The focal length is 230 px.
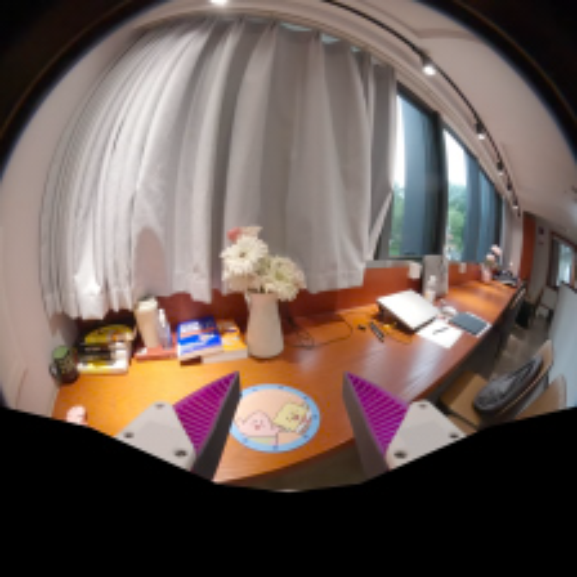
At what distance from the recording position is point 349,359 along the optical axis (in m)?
0.689

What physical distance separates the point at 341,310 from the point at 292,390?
0.601m

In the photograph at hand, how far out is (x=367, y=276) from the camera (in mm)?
1092

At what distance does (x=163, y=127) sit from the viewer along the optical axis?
1.453 feet

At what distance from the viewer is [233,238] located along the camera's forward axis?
60.0 centimetres

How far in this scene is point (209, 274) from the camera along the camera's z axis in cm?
61.5

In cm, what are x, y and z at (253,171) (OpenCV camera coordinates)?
(-11.0, -36.1, 62.8)

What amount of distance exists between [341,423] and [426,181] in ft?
5.266

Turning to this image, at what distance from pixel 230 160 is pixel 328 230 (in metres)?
0.404

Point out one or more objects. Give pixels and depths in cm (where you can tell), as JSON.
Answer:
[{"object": "orange-brown desk", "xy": [323, 361], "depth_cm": 67.8}, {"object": "round light-blue mouse mat", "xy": [276, 418], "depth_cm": 45.3}, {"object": "laptop", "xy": [413, 310], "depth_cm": 94.4}, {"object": "window", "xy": [426, 168]}]

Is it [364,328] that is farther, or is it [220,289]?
[364,328]

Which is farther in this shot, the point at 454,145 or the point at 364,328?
the point at 454,145

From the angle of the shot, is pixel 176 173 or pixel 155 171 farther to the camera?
pixel 176 173

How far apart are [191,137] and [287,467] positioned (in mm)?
945

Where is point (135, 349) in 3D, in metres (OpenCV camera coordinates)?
(-0.518, 0.206, 0.606)

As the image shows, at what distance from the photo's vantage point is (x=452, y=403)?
73.8cm

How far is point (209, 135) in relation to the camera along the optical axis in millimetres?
503

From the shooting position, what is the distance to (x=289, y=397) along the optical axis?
51.9 cm
